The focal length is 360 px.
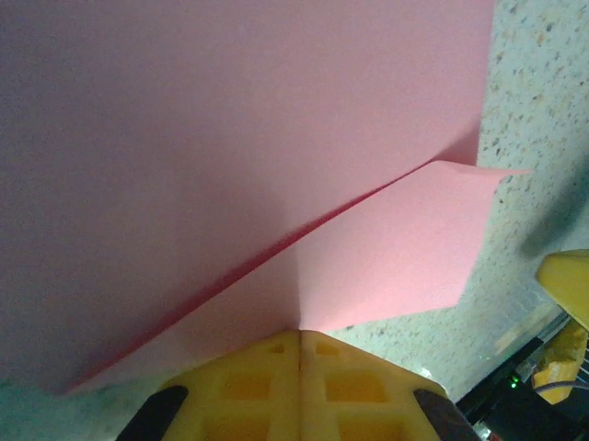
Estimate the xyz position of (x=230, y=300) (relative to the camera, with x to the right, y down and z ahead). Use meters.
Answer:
(-0.013, 0.016, 0.072)

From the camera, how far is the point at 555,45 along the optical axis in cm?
10.2

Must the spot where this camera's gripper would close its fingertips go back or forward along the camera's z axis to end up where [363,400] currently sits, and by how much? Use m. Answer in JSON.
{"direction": "back", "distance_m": 0.020}

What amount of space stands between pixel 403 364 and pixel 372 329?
58 mm

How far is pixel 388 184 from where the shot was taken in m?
0.09

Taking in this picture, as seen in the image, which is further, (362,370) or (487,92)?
(487,92)

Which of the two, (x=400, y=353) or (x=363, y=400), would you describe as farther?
(x=400, y=353)

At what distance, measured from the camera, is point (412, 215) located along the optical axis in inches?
3.74

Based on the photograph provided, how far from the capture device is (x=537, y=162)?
14.0cm

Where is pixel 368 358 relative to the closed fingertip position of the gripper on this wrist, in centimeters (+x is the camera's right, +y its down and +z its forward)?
(1.4, -0.5, -1.9)

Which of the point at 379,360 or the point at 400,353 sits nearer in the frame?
the point at 379,360

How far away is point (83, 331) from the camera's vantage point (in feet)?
0.19

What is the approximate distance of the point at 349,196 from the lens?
0.08m

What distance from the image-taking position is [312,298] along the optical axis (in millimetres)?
88

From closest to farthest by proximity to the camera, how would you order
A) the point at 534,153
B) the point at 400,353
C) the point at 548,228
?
the point at 534,153 → the point at 400,353 → the point at 548,228

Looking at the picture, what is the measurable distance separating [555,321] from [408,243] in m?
0.49

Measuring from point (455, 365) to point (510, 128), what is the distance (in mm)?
188

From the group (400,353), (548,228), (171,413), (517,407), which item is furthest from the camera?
(517,407)

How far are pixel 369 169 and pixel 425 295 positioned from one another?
7.1 centimetres

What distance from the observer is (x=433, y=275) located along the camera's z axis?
124 mm

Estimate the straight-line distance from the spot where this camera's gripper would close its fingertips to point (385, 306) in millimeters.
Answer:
36

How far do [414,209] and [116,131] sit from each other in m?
0.07

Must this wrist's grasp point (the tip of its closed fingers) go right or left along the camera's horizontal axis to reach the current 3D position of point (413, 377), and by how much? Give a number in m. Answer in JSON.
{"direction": "right", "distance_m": 0.021}

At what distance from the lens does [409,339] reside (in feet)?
0.52

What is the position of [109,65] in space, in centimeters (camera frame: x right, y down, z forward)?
(-2.2, -1.8, 4.2)

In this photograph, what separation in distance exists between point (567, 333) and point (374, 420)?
0.61m

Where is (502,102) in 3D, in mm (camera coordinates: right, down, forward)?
(59, -33, 101)
